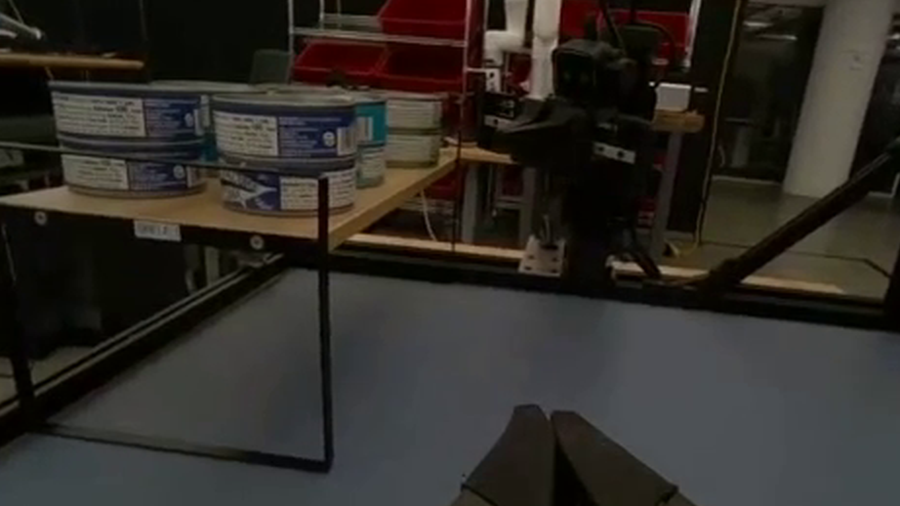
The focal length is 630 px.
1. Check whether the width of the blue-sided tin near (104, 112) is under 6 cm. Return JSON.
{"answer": true}
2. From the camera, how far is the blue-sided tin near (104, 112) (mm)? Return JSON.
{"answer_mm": 373}
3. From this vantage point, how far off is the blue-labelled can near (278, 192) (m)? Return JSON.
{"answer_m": 0.373}
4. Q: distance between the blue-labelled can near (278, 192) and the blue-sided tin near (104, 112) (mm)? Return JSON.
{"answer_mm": 115}
